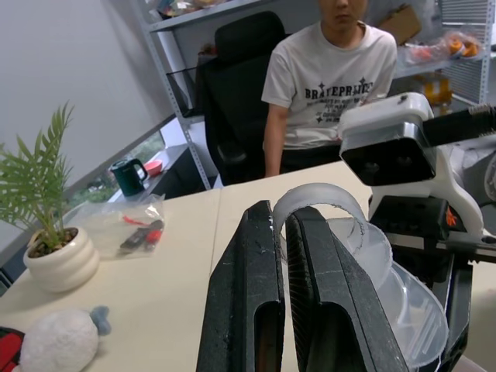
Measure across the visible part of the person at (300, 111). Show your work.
Real size ≈ 56.5 cm
Edges: (265, 160), (365, 24)
Size in the image = √((365 − 265)² + (160 − 24)²) = 169 px
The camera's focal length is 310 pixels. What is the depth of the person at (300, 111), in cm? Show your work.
Depth = focal length × real size / size in the image = 310 × 56.5 / 169 = 103.6 cm
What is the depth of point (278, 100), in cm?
104.9
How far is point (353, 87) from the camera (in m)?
1.044
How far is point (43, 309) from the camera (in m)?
0.453
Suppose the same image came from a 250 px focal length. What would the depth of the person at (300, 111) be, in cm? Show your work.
Depth = focal length × real size / size in the image = 250 × 56.5 / 169 = 83.6 cm
